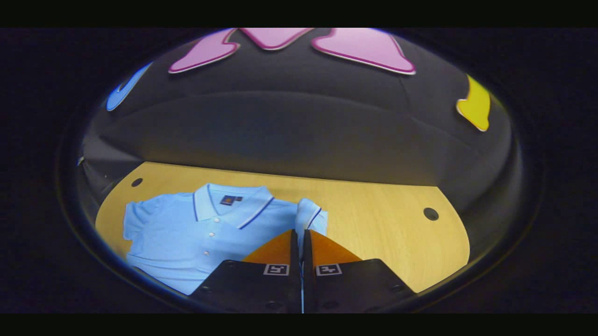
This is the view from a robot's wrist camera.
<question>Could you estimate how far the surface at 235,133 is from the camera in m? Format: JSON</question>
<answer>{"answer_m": 0.254}</answer>
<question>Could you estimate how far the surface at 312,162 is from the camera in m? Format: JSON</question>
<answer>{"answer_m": 0.324}</answer>
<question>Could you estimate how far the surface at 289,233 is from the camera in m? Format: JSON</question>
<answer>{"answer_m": 0.134}</answer>
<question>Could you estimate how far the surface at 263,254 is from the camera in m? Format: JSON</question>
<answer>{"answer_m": 0.089}</answer>
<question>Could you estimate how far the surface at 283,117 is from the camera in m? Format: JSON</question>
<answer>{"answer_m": 0.222}</answer>
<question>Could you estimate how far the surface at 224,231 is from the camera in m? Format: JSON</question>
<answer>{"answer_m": 0.215}</answer>
